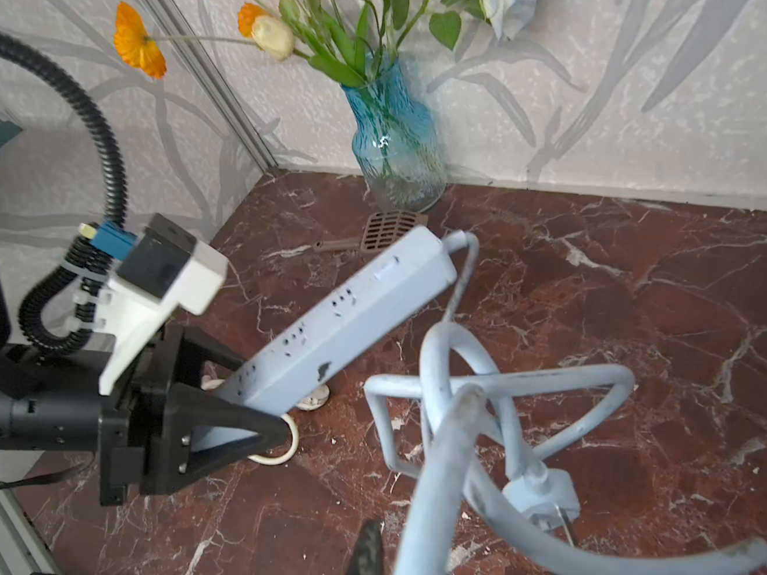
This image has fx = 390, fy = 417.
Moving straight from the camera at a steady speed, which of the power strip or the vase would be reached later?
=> the vase
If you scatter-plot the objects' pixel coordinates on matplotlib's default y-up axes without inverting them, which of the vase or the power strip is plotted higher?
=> the power strip
